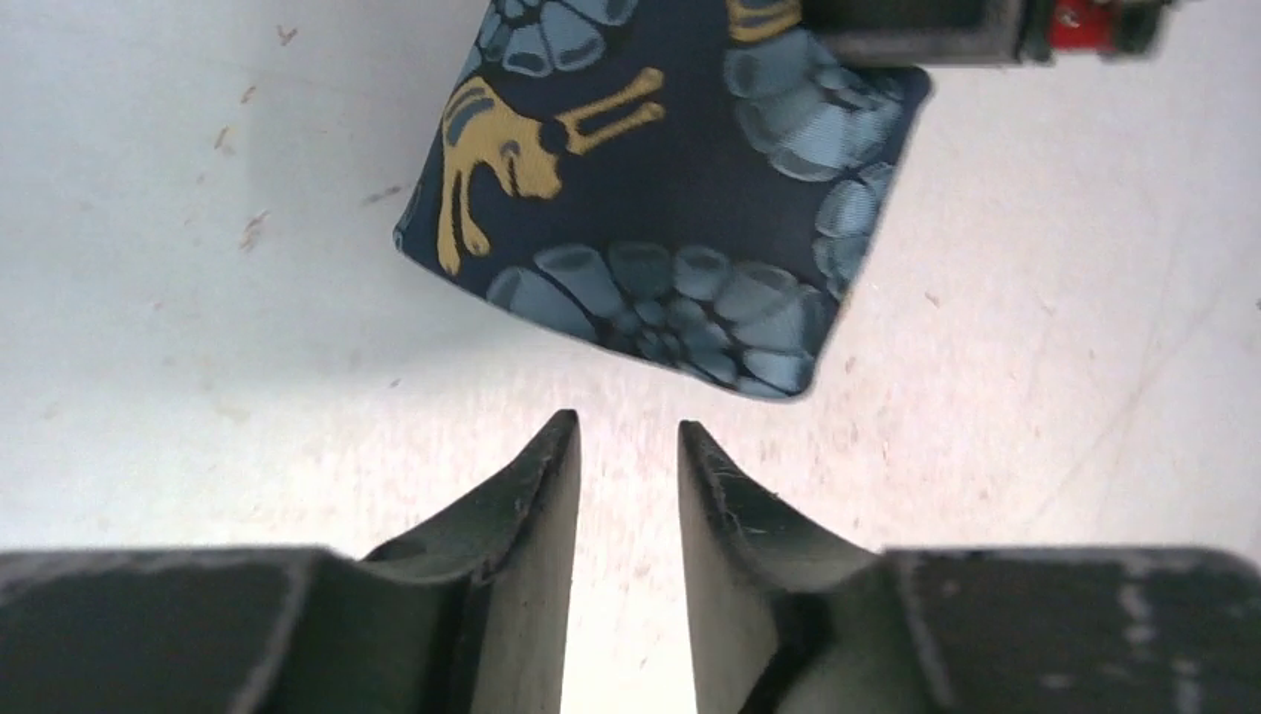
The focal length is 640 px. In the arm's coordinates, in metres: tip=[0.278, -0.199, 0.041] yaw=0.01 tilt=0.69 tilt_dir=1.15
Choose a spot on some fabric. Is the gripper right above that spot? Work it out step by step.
Fabric: at (650, 194)
Spot straight below the gripper: (583, 387)
Error right in the image ≈ -0.004 m
Error up in the image ≈ 0.055 m
Image right, in the arm's axes = (cos(yaw), sin(yaw)) = (cos(0.01), sin(0.01)) = (1.000, 0.010)
Image up, in the arm's axes = (-sin(yaw), cos(yaw)) = (-0.010, 1.000)
Move = error right · image right + error up · image up = -0.004 · (1.000, 0.010) + 0.055 · (-0.010, 1.000) = (-0.005, 0.055) m
Goal = tip + move = (0.278, -0.199) + (-0.005, 0.055) = (0.273, -0.144) m
Length of the move = √((-0.005)² + 0.055²) = 0.055 m
Lined up (within 0.02 m)? 0.055 ≥ 0.02, so no
